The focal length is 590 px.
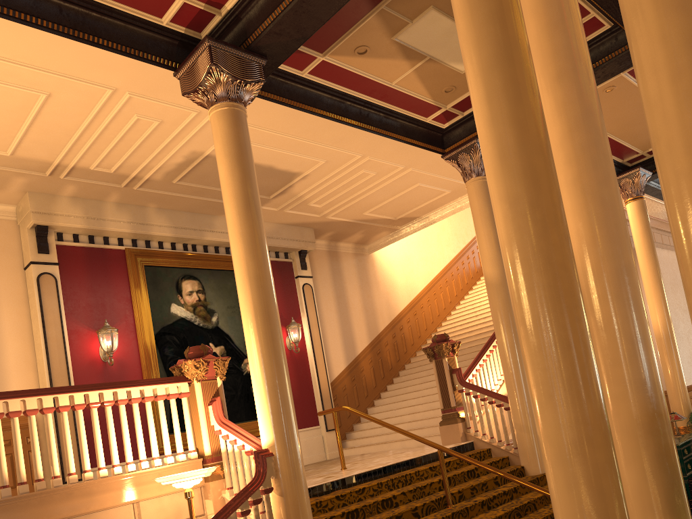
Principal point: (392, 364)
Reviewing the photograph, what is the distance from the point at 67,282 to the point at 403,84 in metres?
5.78

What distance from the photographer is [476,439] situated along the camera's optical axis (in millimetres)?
9119

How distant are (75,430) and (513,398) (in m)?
6.39

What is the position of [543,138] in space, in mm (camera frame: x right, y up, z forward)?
(746, 1133, 2955)

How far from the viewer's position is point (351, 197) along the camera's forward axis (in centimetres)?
1097

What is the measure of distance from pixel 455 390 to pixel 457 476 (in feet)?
6.25

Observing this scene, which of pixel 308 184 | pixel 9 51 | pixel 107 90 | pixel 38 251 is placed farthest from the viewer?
pixel 308 184

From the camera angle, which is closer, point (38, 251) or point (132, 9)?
point (132, 9)

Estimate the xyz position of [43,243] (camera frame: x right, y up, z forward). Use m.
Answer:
(-5.20, 1.79, 8.72)

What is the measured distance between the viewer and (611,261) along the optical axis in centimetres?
347

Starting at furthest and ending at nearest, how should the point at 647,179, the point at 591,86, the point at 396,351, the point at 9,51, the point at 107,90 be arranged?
the point at 396,351
the point at 647,179
the point at 107,90
the point at 9,51
the point at 591,86

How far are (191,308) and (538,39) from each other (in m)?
8.10

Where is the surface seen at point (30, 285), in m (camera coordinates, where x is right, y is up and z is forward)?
(-5.34, 1.16, 8.65)

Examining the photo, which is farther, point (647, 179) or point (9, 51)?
point (647, 179)

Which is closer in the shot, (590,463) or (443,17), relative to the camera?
(590,463)

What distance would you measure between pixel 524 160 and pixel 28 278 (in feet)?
27.5

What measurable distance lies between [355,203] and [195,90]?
19.3ft

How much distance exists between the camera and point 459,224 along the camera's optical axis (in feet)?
57.1

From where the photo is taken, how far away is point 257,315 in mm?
5438

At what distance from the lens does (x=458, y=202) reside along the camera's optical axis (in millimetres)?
12375

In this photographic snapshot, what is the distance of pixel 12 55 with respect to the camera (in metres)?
5.74

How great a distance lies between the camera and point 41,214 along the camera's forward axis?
8.54 m

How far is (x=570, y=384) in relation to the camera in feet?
9.22
